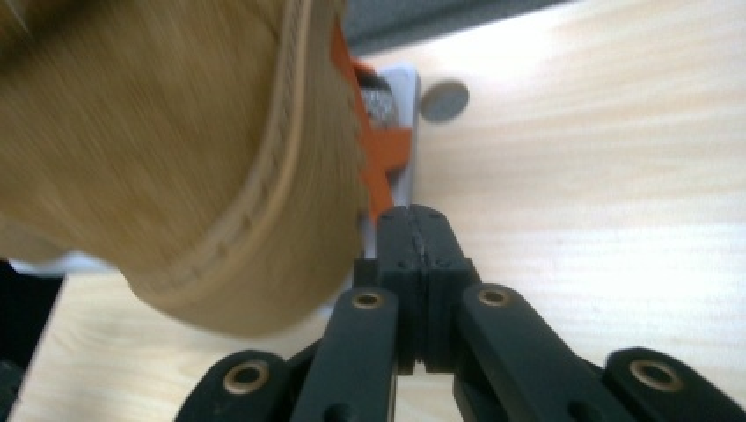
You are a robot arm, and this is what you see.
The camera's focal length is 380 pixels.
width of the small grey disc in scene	49 mm.
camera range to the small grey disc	363 mm.
